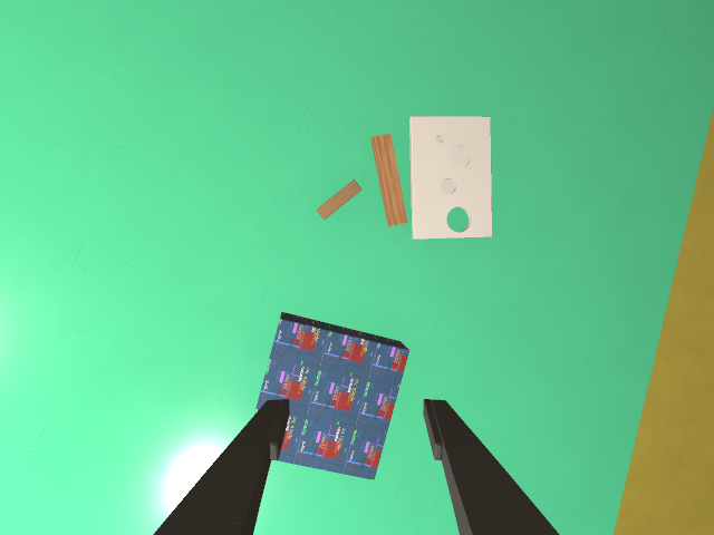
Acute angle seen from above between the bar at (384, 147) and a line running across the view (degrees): 79
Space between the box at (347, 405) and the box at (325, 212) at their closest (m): 0.110
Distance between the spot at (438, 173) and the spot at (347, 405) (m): 0.272
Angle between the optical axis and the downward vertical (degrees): 8
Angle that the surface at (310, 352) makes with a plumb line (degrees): 90
